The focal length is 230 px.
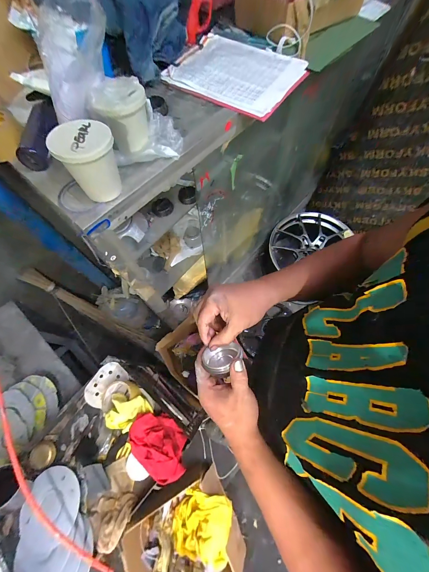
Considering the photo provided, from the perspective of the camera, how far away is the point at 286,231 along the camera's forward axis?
1437 mm

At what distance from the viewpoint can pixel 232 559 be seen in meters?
0.87

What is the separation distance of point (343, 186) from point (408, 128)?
439mm

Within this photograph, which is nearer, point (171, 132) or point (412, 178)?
point (171, 132)

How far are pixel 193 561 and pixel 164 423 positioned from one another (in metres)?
0.85

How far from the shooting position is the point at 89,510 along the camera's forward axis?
544mm

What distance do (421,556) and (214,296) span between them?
276 mm

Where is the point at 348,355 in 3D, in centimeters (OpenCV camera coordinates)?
(15.1, 7.8, 25.5)

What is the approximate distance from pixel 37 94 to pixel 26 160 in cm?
16.6

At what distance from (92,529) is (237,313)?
63.3cm

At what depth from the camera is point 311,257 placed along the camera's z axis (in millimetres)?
399

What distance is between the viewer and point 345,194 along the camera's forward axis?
1.65 m

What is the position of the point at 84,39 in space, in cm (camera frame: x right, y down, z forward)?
(-19.4, -36.8, 33.8)

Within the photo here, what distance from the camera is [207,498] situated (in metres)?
0.92

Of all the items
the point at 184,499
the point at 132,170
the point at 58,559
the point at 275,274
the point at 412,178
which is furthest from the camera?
the point at 412,178

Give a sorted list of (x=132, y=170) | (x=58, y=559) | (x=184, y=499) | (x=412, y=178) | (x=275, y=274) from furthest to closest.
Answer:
(x=412, y=178) > (x=184, y=499) > (x=58, y=559) > (x=132, y=170) > (x=275, y=274)

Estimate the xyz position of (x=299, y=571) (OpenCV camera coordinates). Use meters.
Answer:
(0.093, 0.314, 0.249)

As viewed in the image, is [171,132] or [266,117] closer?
[171,132]

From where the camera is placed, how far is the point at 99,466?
575 mm

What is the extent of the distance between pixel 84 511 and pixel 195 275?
34.17 inches

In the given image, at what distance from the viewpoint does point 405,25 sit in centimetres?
95.8

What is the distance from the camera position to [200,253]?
0.96 meters

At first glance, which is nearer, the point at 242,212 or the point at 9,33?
the point at 9,33
